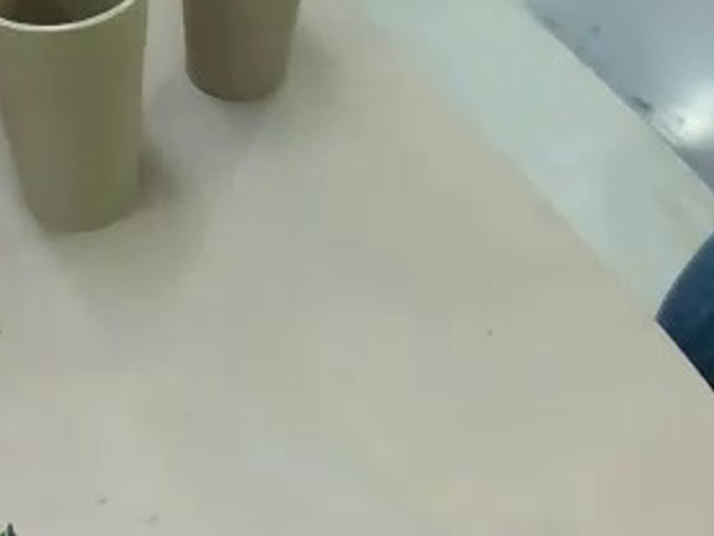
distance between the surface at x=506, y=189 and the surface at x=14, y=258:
0.30 m
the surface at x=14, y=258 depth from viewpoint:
0.48 m
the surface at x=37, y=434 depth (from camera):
0.43 m
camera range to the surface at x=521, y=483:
0.46 m
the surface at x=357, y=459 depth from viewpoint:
0.45 m
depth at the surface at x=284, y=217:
0.53 m
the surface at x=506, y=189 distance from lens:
0.57 m
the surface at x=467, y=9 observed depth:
2.05 m
